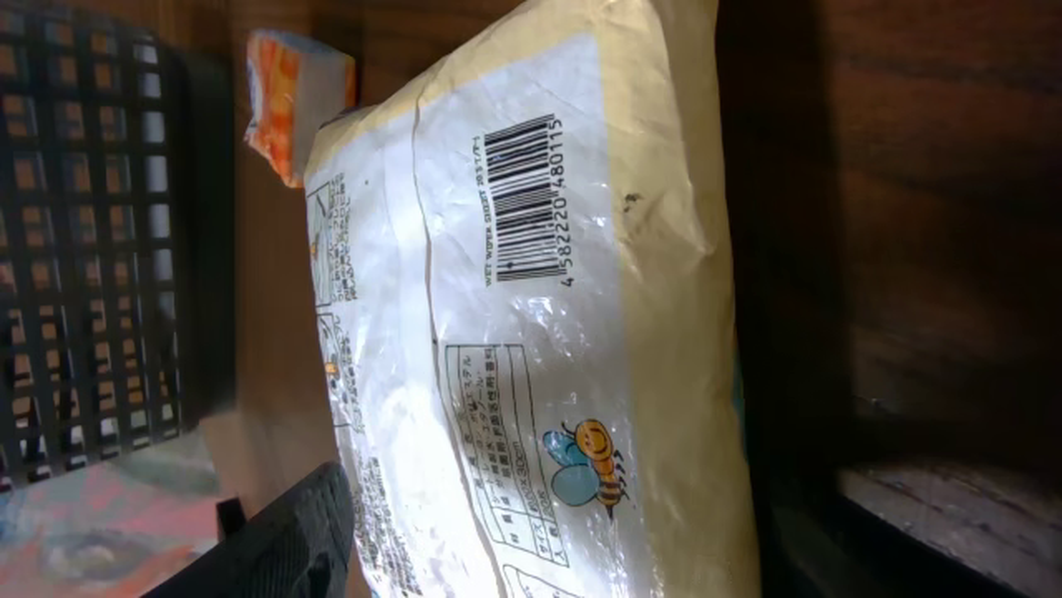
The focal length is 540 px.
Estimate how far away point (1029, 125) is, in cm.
6.3
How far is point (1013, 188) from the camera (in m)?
0.07
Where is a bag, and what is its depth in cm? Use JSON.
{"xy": [518, 206], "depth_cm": 8.7}
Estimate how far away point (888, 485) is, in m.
0.08
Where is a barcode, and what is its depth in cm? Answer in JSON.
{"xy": [518, 143], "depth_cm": 8.6}
